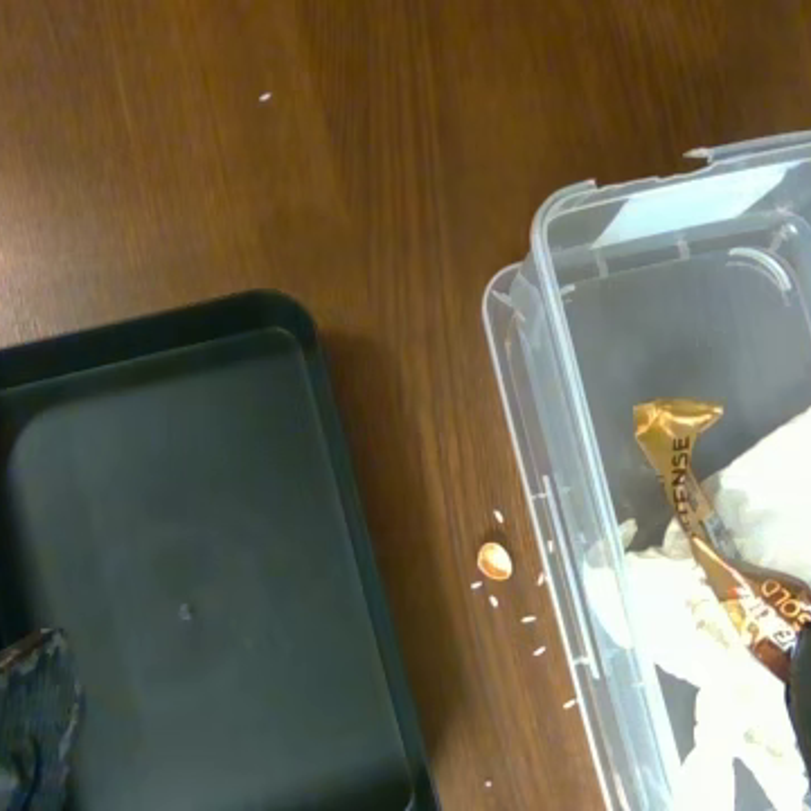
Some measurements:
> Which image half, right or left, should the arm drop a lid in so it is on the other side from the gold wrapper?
left
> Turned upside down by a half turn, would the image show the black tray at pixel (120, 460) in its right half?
yes
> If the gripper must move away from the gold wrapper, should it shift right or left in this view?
left
